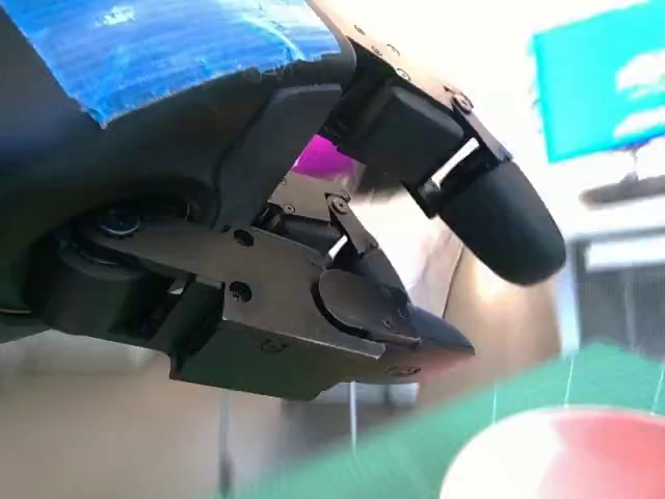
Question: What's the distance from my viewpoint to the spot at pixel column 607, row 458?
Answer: 11.3 inches

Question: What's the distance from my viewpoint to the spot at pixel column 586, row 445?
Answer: 11.5 inches

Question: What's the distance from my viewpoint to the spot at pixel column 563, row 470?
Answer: 11.5 inches

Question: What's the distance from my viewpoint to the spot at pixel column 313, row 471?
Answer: 16.9 inches

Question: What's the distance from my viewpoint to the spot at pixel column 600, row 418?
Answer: 11.5 inches

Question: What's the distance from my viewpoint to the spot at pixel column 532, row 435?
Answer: 11.9 inches

